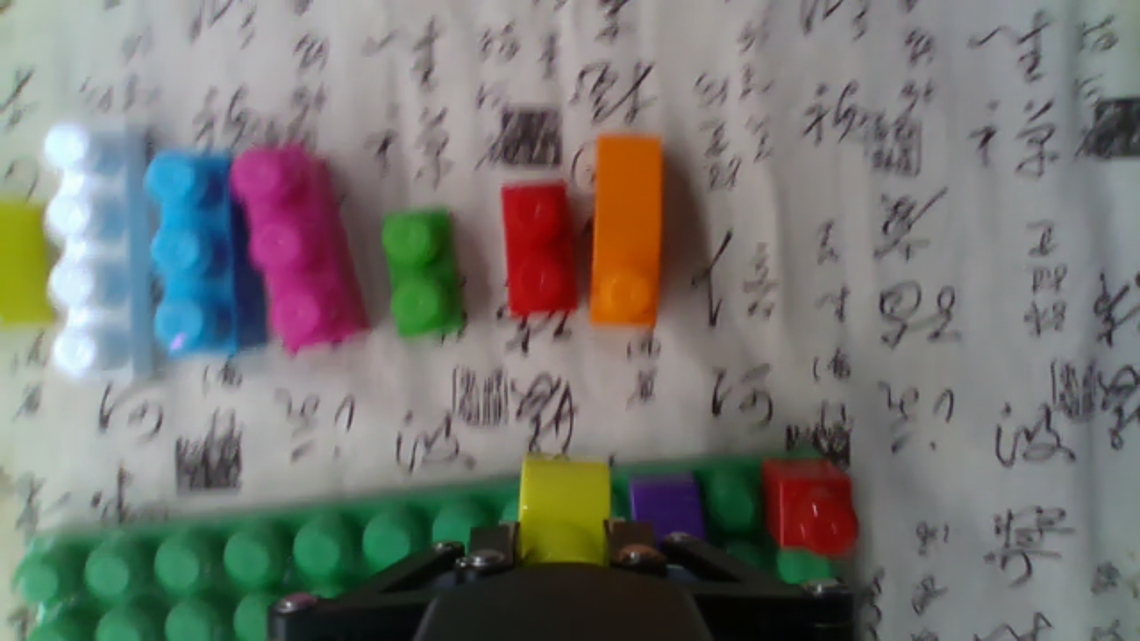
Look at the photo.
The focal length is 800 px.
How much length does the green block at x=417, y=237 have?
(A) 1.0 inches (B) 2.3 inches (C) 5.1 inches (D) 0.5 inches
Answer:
B
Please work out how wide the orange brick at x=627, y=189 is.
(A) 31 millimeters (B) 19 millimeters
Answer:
A
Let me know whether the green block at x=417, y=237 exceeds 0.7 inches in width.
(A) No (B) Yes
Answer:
B
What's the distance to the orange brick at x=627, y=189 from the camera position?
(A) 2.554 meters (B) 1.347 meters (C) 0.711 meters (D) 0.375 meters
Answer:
D
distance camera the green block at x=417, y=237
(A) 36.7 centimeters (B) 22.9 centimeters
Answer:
A
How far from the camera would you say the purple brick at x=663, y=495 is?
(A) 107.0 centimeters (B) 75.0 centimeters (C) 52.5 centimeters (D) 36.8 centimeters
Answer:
D
